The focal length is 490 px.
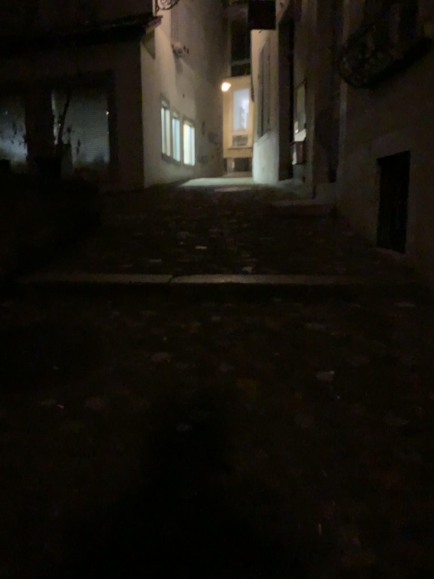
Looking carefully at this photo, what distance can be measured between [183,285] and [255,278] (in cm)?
51

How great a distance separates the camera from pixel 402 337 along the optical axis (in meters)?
2.62

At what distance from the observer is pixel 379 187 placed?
4.14 m

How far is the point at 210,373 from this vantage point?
2.32 m

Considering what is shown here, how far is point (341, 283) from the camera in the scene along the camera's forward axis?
326cm

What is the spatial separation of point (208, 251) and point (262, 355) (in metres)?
1.69

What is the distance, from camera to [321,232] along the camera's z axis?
4.59 metres

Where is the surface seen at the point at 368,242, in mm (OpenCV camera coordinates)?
(1342, -362, 4281)

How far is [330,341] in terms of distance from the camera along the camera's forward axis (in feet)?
8.50

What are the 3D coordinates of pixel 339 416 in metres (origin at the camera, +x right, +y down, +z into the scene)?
(0.51, 0.55, 2.01)

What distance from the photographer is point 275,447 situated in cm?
185

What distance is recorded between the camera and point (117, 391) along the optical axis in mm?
2162

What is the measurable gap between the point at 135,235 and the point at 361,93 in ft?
8.00

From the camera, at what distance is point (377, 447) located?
1.83 m

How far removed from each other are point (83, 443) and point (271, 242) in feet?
9.22

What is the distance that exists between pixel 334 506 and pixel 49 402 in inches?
48.1

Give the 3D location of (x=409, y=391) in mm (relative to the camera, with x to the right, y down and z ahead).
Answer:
(856, 479, 2154)
